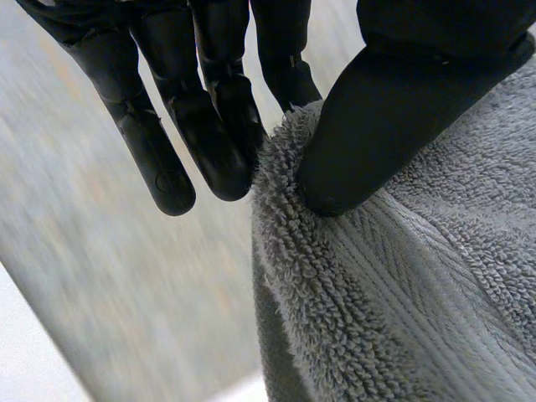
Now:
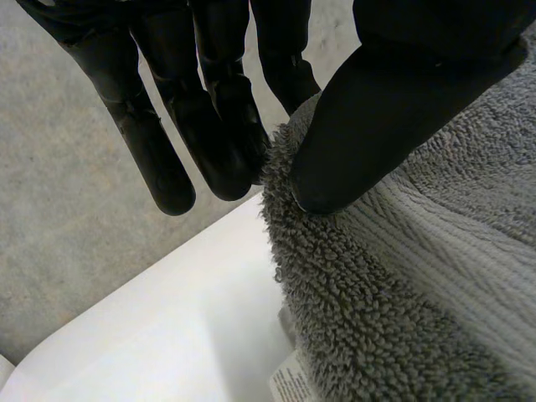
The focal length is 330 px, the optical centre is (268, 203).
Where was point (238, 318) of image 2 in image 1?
out of view
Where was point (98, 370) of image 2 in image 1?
out of view
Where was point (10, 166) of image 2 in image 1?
[156, 289]
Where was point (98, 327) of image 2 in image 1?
out of view
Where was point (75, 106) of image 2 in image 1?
[210, 242]
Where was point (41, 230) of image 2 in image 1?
[170, 342]
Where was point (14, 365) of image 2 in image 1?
out of view
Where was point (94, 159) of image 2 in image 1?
[218, 285]
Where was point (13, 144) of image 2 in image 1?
[162, 272]
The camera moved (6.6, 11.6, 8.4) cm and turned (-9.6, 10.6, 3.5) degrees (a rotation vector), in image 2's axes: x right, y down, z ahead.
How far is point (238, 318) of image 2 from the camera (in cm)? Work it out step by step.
Match in image 1: out of view, so can't triangulate
Depth by eye ≈ 32.6 cm
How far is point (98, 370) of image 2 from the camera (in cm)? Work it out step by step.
Match in image 1: out of view, so can't triangulate
Depth by eye ≈ 35.4 cm
